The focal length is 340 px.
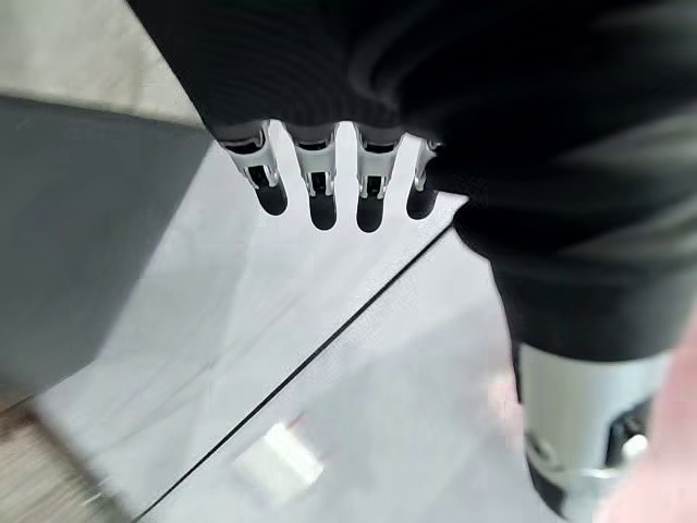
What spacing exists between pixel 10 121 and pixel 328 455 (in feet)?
1.231

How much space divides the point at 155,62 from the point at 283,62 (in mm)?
156

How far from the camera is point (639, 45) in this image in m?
0.040

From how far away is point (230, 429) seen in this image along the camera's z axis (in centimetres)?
41.6

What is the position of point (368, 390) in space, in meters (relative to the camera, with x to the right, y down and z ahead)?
(0.012, 0.110, 0.344)

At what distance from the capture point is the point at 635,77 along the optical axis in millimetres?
41

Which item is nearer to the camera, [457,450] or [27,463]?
[457,450]

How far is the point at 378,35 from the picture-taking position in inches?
2.18

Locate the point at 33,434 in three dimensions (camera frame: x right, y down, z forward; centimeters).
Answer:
(-50.2, 23.6, 52.4)

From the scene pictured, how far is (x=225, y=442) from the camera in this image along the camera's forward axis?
16.64 inches

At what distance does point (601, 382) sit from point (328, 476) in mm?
388

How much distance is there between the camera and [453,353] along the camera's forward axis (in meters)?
0.308

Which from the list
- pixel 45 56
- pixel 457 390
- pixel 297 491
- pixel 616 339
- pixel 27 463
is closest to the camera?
pixel 616 339

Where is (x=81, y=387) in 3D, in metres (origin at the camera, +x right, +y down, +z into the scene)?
(-0.380, 0.145, 0.470)

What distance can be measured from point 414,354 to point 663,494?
0.251 meters

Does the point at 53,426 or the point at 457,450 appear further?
the point at 53,426

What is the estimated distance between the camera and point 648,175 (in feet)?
0.153

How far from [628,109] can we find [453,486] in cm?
38.1

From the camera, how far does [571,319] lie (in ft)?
0.205

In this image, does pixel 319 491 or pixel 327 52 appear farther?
pixel 319 491

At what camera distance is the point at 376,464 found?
36.3cm

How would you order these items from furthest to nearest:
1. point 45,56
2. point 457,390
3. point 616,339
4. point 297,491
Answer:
point 297,491, point 457,390, point 45,56, point 616,339

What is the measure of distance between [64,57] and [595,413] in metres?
0.223
